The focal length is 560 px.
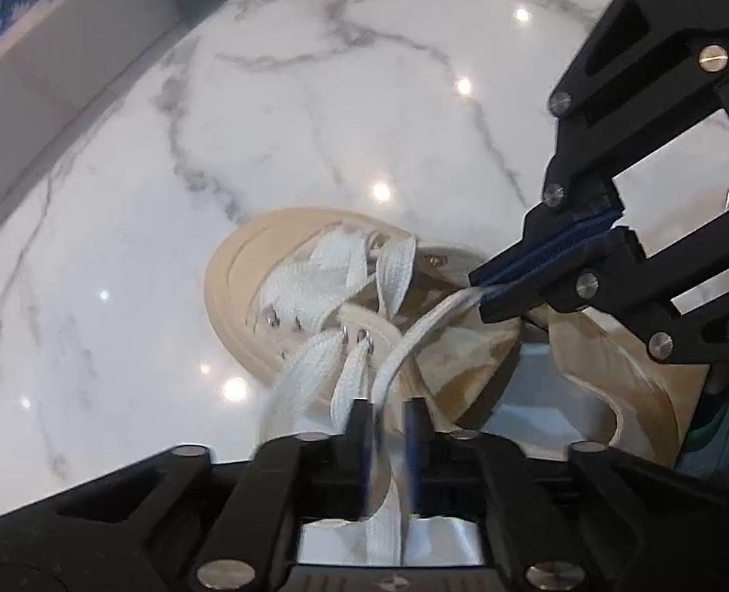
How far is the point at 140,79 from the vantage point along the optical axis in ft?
1.776

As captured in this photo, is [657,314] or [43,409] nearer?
[657,314]

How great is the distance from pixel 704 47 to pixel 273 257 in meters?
0.209

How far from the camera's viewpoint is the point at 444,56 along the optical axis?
1.378ft

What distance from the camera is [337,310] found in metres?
0.207

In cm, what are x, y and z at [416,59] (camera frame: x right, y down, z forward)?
(4.1, -19.2, 42.6)

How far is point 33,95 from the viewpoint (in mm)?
1221

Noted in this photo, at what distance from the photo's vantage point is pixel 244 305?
262mm

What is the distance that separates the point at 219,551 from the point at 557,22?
471 millimetres

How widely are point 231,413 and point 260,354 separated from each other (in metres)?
0.064

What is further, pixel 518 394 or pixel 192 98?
pixel 192 98

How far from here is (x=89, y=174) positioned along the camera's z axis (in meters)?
0.470

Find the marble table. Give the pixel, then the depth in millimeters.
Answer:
(304,95), 438 millimeters

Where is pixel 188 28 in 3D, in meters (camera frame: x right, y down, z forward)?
(-0.526, -0.780, 1.458)

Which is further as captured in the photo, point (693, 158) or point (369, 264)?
point (693, 158)

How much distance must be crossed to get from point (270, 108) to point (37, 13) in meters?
1.254

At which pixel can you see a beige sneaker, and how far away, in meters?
(304, 297), 0.220 meters

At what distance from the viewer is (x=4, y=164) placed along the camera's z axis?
4.038 feet

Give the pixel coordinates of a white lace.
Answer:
(349, 378)

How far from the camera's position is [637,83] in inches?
5.20
